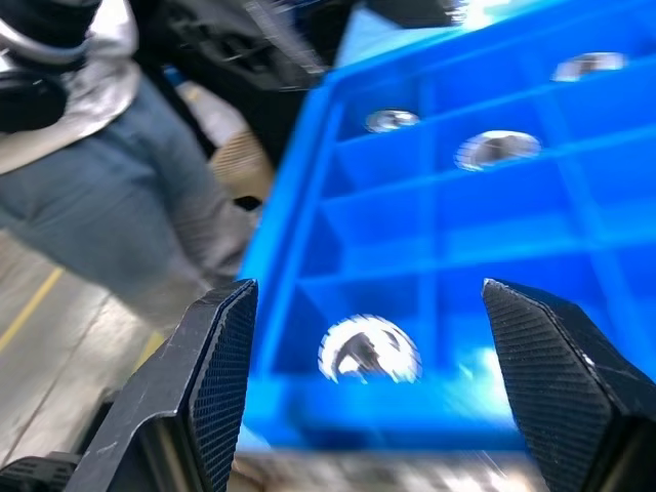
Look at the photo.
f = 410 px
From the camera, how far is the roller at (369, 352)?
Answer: The camera is separated from the roller at (369, 352) by 153mm.
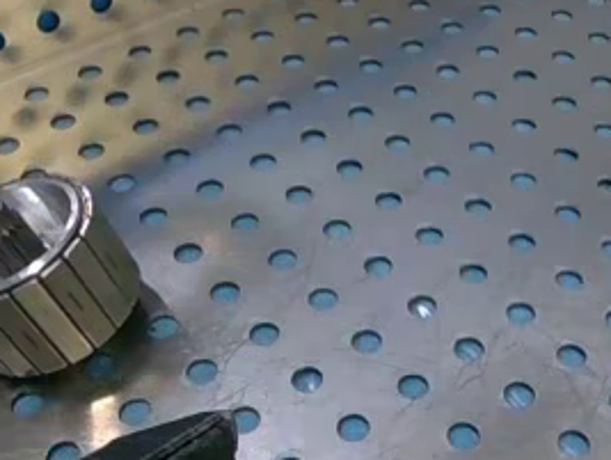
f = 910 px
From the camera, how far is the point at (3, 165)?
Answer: The camera is separated from the point at (3, 165) by 238mm.
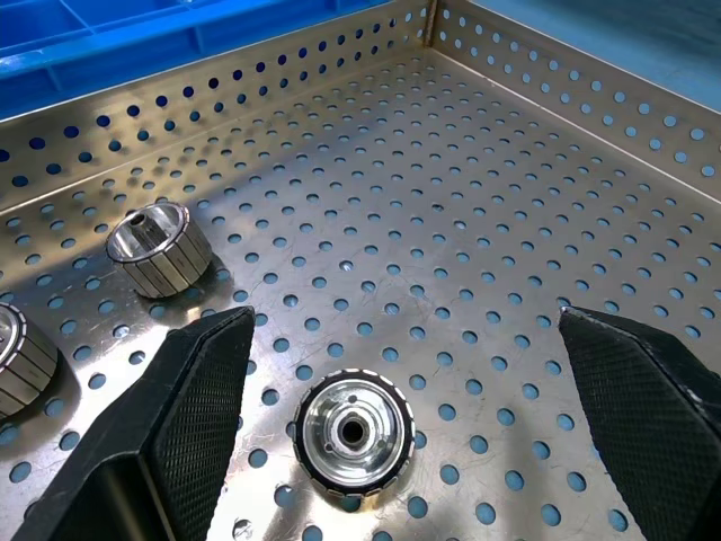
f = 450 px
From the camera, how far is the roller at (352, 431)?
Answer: The camera is separated from the roller at (352, 431) by 133mm.
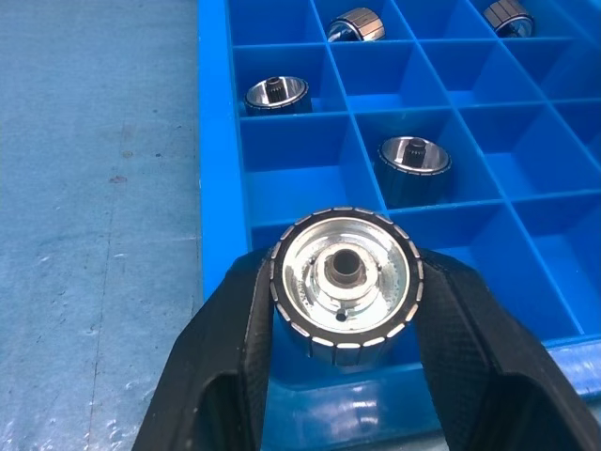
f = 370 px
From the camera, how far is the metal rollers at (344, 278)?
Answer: The camera is separated from the metal rollers at (344, 278) by 90mm.
